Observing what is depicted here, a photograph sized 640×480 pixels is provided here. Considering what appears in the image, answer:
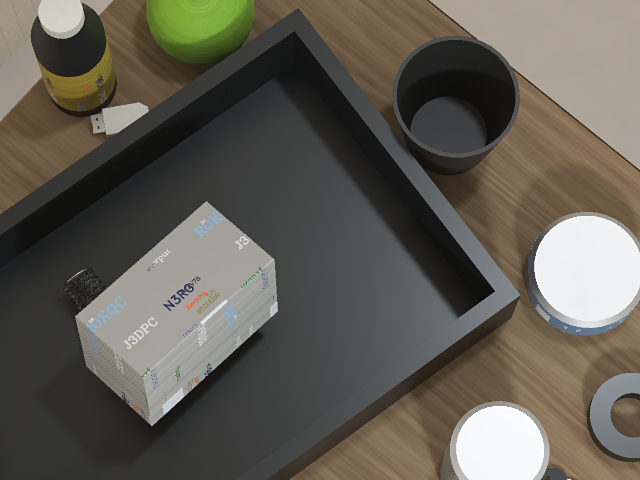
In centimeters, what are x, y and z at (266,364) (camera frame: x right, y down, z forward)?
(-3.8, 8.9, 168.2)

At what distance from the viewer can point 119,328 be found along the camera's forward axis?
1.56 m

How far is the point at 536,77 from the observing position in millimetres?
2721

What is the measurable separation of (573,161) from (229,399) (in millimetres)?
307

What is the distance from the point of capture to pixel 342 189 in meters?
1.71

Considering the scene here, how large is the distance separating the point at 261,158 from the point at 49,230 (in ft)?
0.54

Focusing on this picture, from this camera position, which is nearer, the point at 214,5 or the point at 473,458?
the point at 473,458

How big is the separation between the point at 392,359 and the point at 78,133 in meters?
0.28

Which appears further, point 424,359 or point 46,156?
point 46,156

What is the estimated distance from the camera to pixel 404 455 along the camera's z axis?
1669 millimetres

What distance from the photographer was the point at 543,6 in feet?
9.00

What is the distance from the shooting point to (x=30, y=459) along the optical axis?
5.460ft

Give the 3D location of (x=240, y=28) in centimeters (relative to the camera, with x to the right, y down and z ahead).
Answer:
(-5.7, -15.2, 169.1)

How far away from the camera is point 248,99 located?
5.676ft

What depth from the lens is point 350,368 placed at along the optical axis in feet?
5.52

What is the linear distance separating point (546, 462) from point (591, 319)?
0.487 ft
